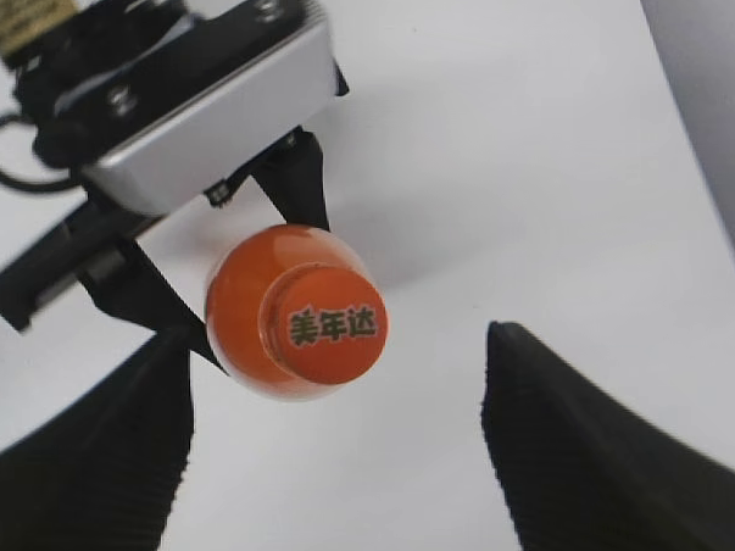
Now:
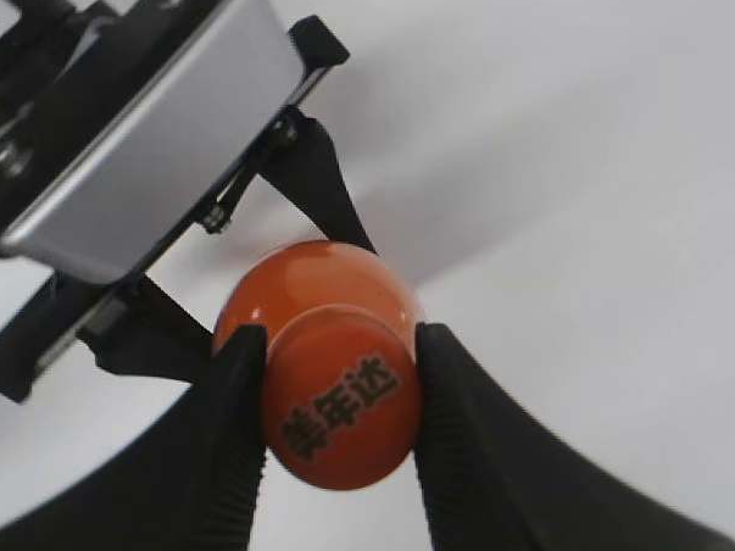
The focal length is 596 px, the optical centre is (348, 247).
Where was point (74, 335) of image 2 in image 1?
[76, 278]
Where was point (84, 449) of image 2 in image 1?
[26, 409]
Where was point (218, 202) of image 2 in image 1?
[225, 182]
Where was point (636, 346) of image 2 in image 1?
hidden
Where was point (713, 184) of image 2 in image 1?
[610, 253]
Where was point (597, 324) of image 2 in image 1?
hidden
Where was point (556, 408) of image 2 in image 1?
[461, 426]
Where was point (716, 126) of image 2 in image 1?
[618, 205]
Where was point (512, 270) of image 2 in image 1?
[440, 299]
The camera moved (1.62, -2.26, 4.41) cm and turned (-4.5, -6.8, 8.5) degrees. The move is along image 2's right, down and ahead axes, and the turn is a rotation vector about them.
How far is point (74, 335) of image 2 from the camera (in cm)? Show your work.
In image 1: (76, 278)
Lens distortion: small
Without the rotation = (76, 278) rotated by (4.5, 6.8, -8.5) degrees = (162, 264)
Shift in x = 162 - 74 = 88 px
Pixels from centre = 162 - 348 = -186 px
Depth = (focal length * move right - pixels from centre * move ahead) / shift = (596 * 1.62 - (-186) * 4.41) / 88 = (965.52 - (-820.26)) / 88 = 1785.78 / 88 = 20.3 cm
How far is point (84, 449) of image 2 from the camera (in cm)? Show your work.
In image 1: (26, 409)
Lens distortion: small
Without the rotation = (26, 409) rotated by (4.5, 6.8, -8.5) degrees = (139, 390)
Shift in y = 390 - 449 = -59 px
Pixels from centre = 390 - 247 = 143 px
Depth = (focal length * move down - pixels from centre * move ahead) / shift = (596 * (-2.26) - 143 * 4.41) / (-59) = (-1346.96 - 630.63) / (-59) = -1977.59 / (-59) = 33.5 cm
